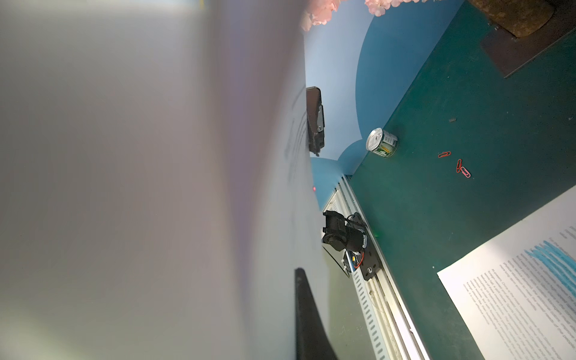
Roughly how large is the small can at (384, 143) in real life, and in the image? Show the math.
Actual size ≈ 9.3 cm
Edge pixels: (368, 136), (395, 149)
Apparent size = √((395 - 368)² + (149 - 136)²) = 30 px
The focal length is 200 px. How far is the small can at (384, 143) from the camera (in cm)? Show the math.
Distance = focal length × actual size / apparent size = 200 × 9.3 / 30 = 62.0 cm
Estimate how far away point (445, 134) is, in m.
0.490
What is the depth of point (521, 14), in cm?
36.3
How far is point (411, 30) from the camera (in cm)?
63.2
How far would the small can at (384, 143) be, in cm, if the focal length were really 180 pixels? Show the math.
Distance = focal length × actual size / apparent size = 180 × 9.3 / 30 = 55.8 cm
